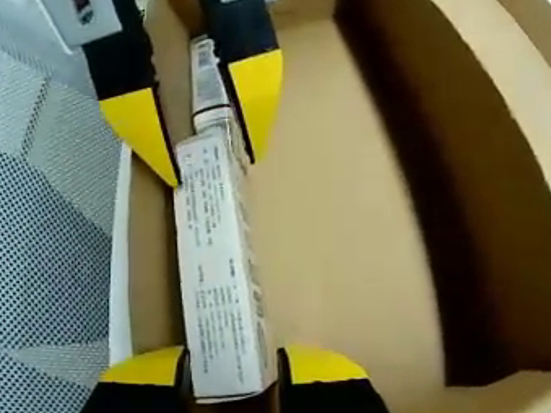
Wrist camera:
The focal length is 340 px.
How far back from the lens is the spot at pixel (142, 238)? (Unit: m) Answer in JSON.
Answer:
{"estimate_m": 0.126}
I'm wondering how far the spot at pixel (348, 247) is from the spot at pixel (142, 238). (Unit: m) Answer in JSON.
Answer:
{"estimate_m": 0.112}
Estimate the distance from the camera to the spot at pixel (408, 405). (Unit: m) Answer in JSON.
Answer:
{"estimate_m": 0.146}
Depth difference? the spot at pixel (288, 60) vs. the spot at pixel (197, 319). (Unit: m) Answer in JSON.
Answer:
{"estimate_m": 0.124}
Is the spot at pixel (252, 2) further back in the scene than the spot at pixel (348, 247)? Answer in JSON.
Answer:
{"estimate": false}
